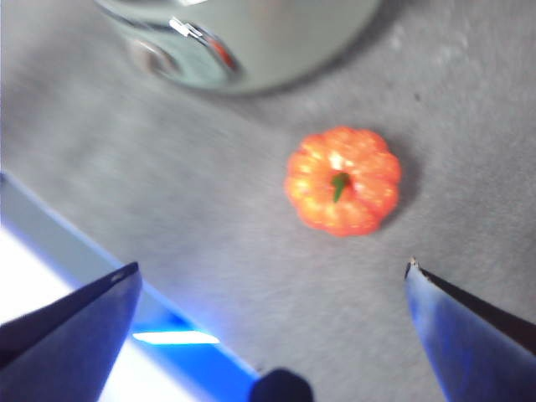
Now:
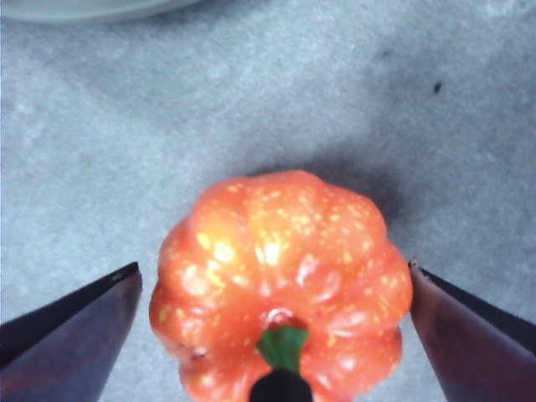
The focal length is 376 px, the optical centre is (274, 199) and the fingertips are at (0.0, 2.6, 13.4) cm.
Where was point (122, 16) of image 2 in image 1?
[270, 89]
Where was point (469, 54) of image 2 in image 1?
[431, 80]
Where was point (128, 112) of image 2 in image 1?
[272, 127]
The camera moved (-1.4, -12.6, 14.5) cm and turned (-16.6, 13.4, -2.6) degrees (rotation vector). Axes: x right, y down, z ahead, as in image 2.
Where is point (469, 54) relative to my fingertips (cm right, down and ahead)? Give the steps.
Same point in image 1: (431, 80)
Lens distortion: small
Without the rotation = (431, 80) rotated by (16.6, -13.4, 2.6) degrees = (357, -35)
Parallax in x = 357 - 469 = -112 px
Pixels from centre = 357 - 274 = 83 px
Depth = (focal length × move right - pixels from centre × move ahead) / parallax = (376 × (-1.4) - 83 × 14.5) / (-112) = (-526.4 - 1203.5) / (-112) = -1729.9 / (-112) = 15.4 cm
Right of the camera = (x - centre x) × depth / focal length = (469 - 274) × 15.4 / 376 = 8.0 cm
Down from the camera = (y - centre y) × depth / focal length = (54 - 199) × 15.4 / 376 = -5.9 cm
From the fingertips = (right, down, depth) - fingertips = (8.0, -5.9, 15.4) - (0.0, 2.6, 13.4) = (8.0, -8.5, 2.0) cm
Between the fingers? no
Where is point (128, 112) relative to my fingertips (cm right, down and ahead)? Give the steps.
Same point in image 1: (272, 127)
Lens distortion: small
Without the rotation = (272, 127) rotated by (16.6, -13.4, 2.6) degrees = (183, -3)
Parallax in y = -3 - 112 = -115 px
Pixels from centre = -3 - 199 = -202 px
Depth = (focal length × move down - pixels from centre × move ahead) / parallax = (376 × (-12.6) - (-202) × 14.5) / (-115) = (-4737.6 - (-2929)) / (-115) = -1808.6 / (-115) = 15.7 cm
Right of the camera = (x - centre x) × depth / focal length = (128 - 274) × 15.7 / 376 = -6.1 cm
Down from the camera = (y - centre y) × depth / focal length = (112 - 199) × 15.7 / 376 = -3.6 cm
From the fingertips = (right, down, depth) - fingertips = (-6.1, -3.6, 15.7) - (0.0, 2.6, 13.4) = (-6.1, -6.2, 2.3) cm
Between the fingers? no
